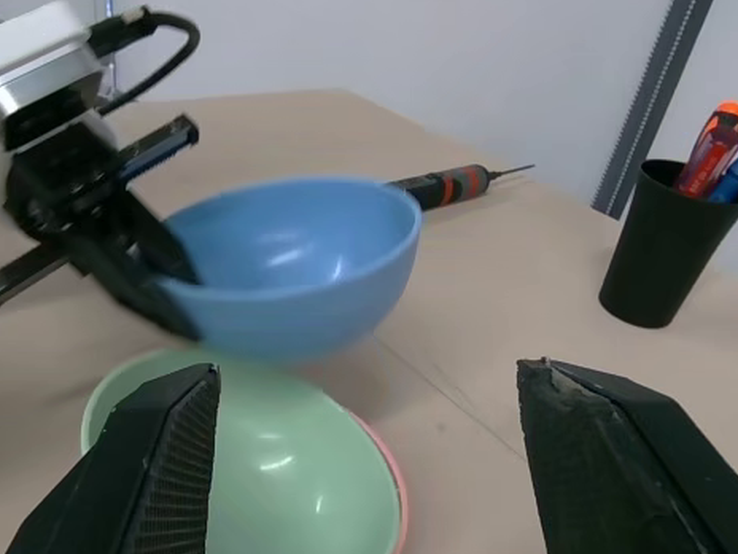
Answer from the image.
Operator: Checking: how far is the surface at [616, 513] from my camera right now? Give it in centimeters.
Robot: 6.9 cm
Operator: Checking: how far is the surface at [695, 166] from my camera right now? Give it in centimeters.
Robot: 47.6 cm
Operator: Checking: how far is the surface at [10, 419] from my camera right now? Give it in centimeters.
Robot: 31.5 cm
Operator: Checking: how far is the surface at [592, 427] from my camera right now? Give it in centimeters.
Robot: 7.5 cm
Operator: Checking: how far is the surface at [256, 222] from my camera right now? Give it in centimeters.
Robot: 36.7 cm
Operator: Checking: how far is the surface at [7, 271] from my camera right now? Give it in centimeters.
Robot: 30.5 cm
